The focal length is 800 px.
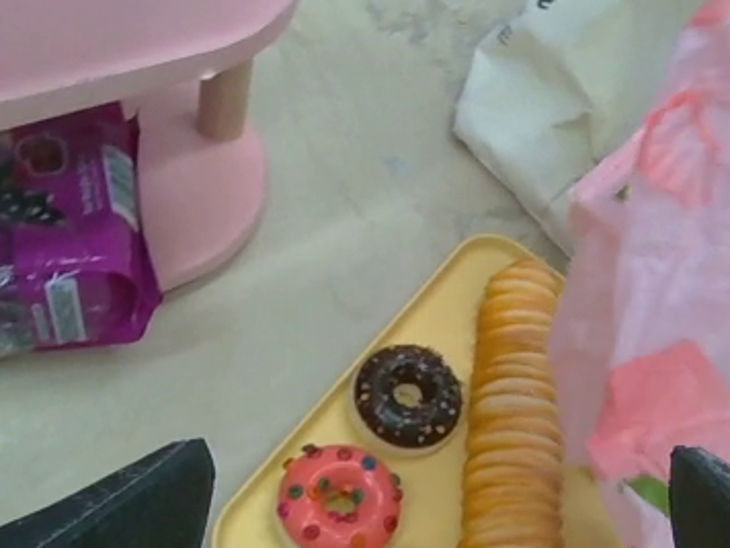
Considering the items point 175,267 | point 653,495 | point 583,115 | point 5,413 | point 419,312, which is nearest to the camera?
point 653,495

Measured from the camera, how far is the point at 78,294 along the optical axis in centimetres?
40.4

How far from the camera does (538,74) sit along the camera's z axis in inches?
24.16

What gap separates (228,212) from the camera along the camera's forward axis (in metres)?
0.518

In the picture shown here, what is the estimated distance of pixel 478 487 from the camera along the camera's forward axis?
0.453 meters

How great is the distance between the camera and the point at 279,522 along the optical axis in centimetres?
42.5

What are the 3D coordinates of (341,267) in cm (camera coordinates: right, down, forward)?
(-1.5, -0.4, 54.6)

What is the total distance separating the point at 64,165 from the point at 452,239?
260mm

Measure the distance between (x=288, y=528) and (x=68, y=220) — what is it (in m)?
0.187

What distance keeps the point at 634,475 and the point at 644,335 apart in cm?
5.0

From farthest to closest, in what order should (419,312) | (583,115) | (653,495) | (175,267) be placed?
(583,115) → (419,312) → (175,267) → (653,495)

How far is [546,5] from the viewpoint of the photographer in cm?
59.2

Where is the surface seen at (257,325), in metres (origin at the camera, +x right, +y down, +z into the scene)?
(-0.065, 0.032, 0.508)

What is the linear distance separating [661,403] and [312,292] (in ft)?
0.967

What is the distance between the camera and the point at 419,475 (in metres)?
0.469

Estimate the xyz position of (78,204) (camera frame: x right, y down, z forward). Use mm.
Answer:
(-139, -33, 419)

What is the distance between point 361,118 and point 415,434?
10.80 inches

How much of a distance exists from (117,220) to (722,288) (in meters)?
0.289

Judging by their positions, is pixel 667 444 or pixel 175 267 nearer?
pixel 667 444

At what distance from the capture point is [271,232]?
55.0cm

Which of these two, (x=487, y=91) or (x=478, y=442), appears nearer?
(x=478, y=442)

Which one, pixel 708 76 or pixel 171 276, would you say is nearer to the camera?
pixel 708 76

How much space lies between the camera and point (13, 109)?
32.2 cm
